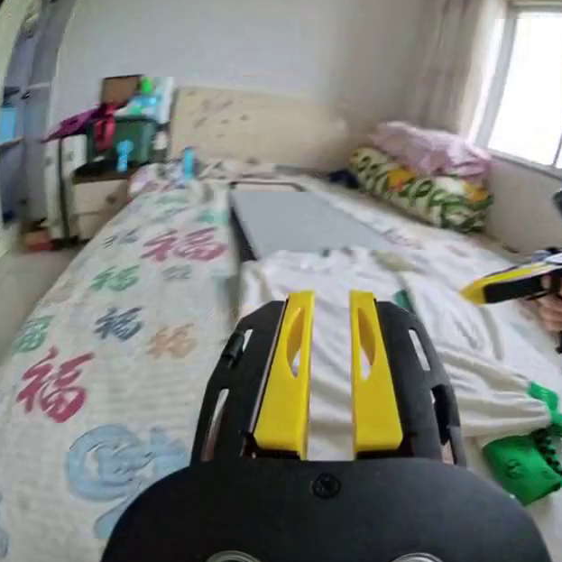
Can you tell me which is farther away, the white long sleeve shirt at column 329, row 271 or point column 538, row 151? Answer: point column 538, row 151
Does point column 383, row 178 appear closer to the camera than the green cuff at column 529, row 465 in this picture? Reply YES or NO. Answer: NO
